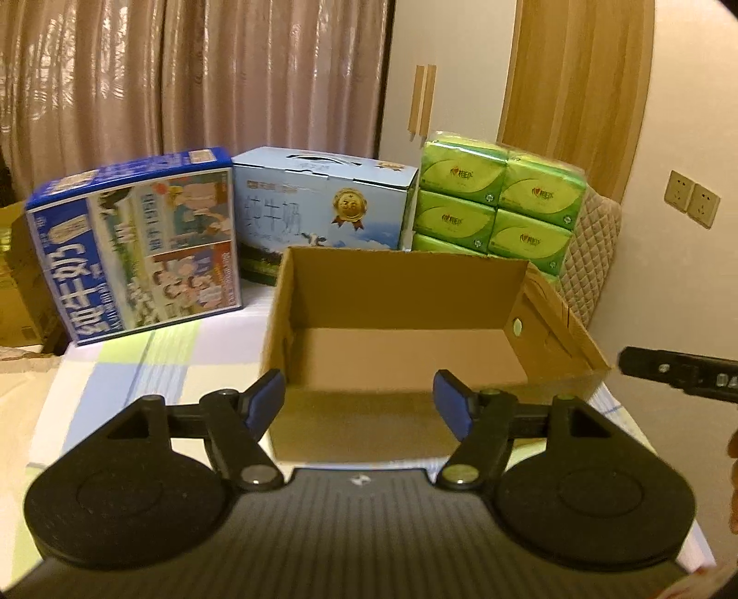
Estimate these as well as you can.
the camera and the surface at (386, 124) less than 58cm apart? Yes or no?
no
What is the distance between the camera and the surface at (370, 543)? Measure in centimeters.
approximately 4cm
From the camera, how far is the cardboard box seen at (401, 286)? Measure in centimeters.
approximately 44cm
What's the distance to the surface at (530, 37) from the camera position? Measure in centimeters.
approximately 47cm
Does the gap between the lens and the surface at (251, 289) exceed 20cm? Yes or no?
yes
